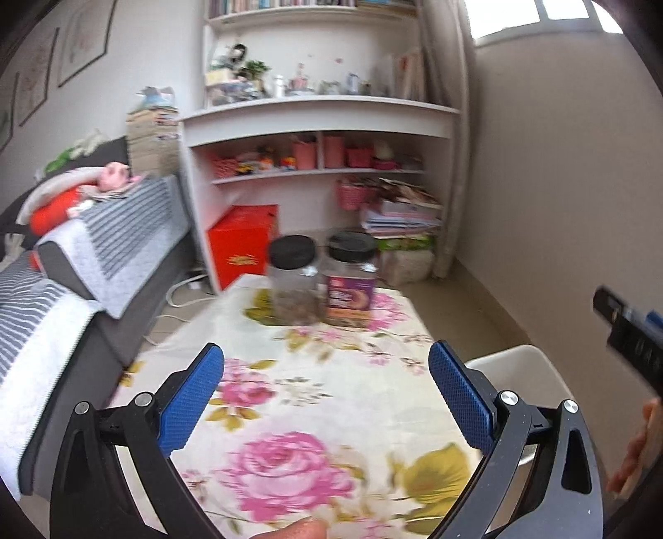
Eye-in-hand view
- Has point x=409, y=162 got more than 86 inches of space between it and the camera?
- No.
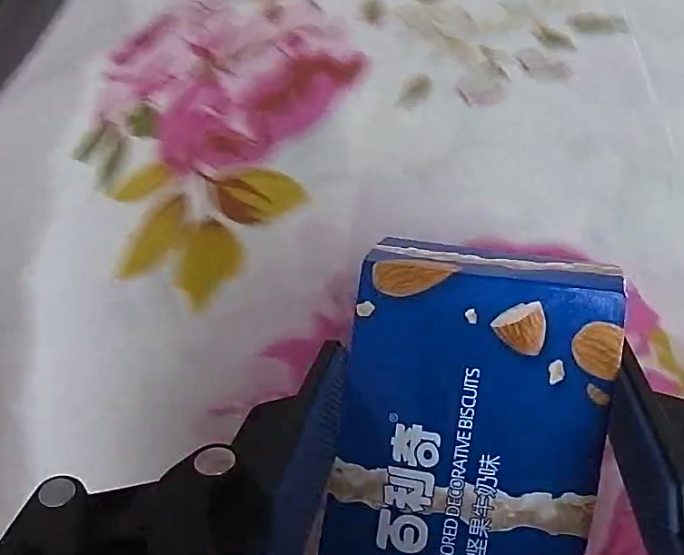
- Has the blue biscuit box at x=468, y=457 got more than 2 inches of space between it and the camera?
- Yes.
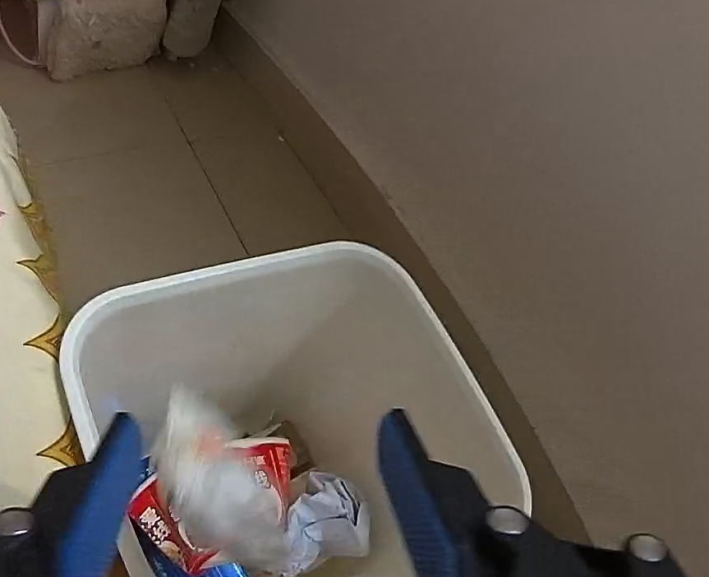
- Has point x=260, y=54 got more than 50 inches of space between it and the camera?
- No.
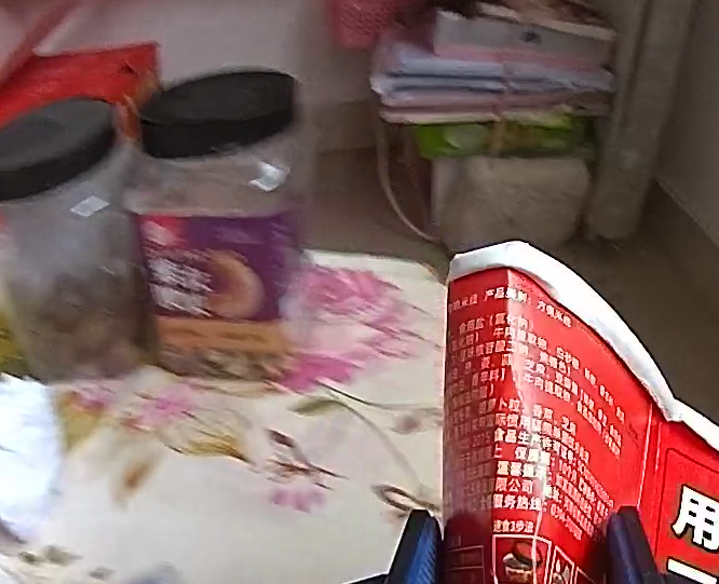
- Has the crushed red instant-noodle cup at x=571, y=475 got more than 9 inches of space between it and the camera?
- No.
